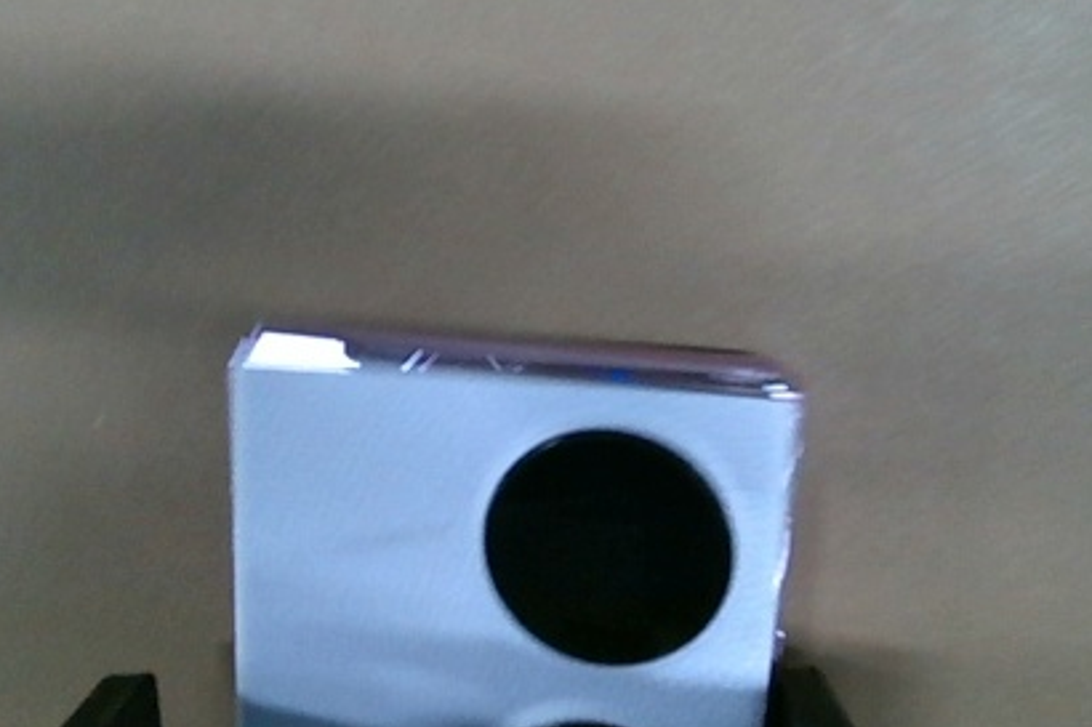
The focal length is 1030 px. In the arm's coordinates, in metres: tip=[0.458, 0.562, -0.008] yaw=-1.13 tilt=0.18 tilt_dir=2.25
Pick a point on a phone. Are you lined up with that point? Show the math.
Phone: at (515, 632)
Going straight down, the gripper lands at: (466, 690)
Gap right in the image: about 0.013 m
Gap up in the image: about 0.023 m
Image right, in the arm's axes = (cos(yaw), sin(yaw)) = (cos(-1.13), sin(-1.13)) = (0.427, -0.904)
Image up, in the arm's axes = (-sin(yaw), cos(yaw)) = (0.904, 0.427)
Move = gap right * image right + gap up * image up = 0.013 * (0.427, -0.904) + 0.023 * (0.904, 0.427) = (0.026, -0.002) m
Goal = tip + move = (0.458, 0.562) + (0.026, -0.002) = (0.484, 0.560) m
Distance to move = sqrt(0.026^2 + (-0.002)^2) = 0.026 m
Lined up (within 0.02 m)? 0.026 >= 0.02, so no
